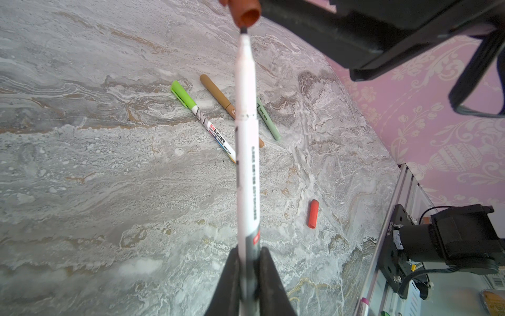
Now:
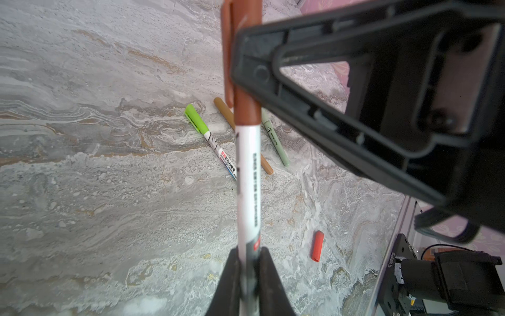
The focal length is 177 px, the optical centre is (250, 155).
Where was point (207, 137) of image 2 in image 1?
[194, 111]
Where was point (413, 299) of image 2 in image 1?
[414, 263]
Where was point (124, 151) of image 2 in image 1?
[112, 124]
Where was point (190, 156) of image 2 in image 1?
[179, 129]
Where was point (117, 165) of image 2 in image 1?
[105, 136]
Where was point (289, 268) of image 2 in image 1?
[286, 234]
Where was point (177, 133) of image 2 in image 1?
[165, 108]
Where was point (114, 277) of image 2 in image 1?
[107, 239]
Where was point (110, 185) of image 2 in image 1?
[99, 155]
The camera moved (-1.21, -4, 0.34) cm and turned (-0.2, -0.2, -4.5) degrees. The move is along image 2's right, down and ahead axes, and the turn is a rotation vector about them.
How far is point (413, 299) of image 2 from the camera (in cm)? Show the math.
Match in image 1: (414, 263)
Lens distortion: small, but non-square pixels can throw off triangulation
Depth ≈ 34.5 cm
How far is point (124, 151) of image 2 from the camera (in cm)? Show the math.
Match in image 1: (112, 124)
Lens distortion: small
Without the rotation = (112, 124) rotated by (0.2, 0.2, 4.5) degrees = (116, 113)
Disparity in y = 113 - 151 = -38 px
Pixels from centre = 113 - 155 = -42 px
Depth = (focal length · move down - pixels from centre · move ahead) / disparity = (177 · (-4) - (-42) · 0.34) / (-38) = (-708 - (-14.28)) / (-38) = -693.72 / (-38) = 18.3 cm
